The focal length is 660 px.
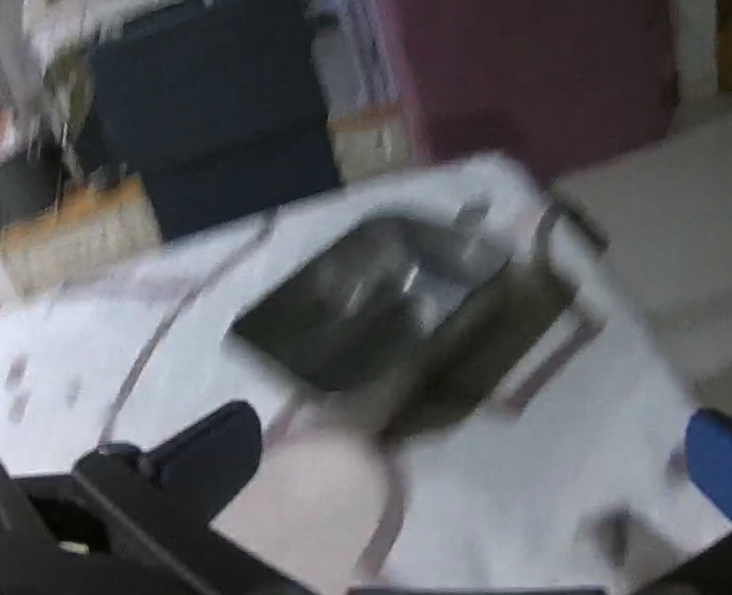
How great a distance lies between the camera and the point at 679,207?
61.58 inches

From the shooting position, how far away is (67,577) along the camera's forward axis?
5.8cm

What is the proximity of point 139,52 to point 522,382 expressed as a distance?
899 mm

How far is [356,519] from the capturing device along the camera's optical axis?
9.93 inches

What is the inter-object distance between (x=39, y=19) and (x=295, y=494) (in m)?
2.008

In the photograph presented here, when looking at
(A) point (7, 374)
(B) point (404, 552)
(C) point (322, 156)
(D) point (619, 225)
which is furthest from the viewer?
(D) point (619, 225)

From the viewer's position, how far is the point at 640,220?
157.1cm

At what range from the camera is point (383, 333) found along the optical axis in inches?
13.31

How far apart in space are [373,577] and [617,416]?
0.115 metres

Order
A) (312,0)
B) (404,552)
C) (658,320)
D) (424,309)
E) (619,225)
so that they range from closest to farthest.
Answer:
(404,552), (424,309), (658,320), (619,225), (312,0)

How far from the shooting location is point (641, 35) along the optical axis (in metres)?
1.683

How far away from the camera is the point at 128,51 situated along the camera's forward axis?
948mm

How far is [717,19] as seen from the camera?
6.340 ft

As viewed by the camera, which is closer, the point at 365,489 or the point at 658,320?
the point at 365,489

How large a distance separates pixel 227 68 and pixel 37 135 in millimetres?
1385

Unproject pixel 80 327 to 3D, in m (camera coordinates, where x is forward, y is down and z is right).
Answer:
(0.433, 0.022, -0.202)

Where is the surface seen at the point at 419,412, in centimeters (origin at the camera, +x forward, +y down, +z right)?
(28.8, 5.1, 2.3)

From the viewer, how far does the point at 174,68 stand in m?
0.972

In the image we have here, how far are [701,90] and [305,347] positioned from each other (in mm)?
2136

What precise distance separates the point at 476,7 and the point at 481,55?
0.428 feet

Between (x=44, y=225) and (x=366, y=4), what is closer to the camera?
(x=366, y=4)

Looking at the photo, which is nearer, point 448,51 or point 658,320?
point 658,320

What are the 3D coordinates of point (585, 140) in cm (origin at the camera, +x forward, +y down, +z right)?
(180.3, -45.8, 63.1)
